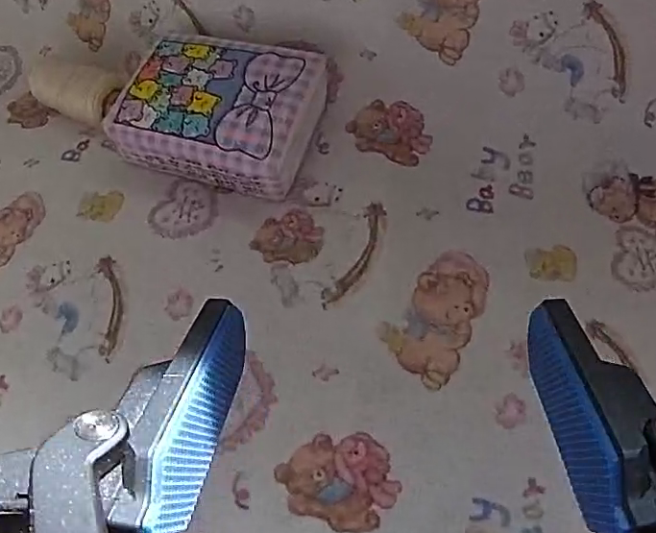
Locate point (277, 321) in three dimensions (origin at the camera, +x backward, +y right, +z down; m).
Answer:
(-0.187, -0.016, 0.018)

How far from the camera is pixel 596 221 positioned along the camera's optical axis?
0.20m

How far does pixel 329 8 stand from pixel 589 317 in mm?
146

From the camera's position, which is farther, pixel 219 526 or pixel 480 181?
pixel 480 181

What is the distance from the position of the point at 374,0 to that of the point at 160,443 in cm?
17.4

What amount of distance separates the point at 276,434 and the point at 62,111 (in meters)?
0.17

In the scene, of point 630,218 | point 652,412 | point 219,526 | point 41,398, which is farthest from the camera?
point 630,218

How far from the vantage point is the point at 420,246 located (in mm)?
199

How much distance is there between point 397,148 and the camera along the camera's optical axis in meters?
0.22

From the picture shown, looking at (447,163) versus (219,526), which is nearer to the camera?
(219,526)

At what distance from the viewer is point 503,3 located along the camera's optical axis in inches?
7.24

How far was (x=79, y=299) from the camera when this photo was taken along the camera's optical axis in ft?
0.64

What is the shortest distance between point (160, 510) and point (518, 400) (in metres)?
0.12

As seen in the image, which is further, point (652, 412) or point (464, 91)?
point (464, 91)

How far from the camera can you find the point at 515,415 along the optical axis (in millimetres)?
165

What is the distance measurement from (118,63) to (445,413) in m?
0.21

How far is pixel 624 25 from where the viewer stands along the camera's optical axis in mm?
176

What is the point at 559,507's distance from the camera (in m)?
0.15

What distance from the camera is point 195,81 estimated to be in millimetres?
206

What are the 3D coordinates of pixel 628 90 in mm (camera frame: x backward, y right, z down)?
(-191, 111, -62)

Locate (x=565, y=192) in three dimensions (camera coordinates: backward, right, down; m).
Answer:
(-0.208, 0.089, -0.026)

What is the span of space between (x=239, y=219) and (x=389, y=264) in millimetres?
56

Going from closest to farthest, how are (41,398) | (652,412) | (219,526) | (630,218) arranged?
(652,412), (219,526), (41,398), (630,218)
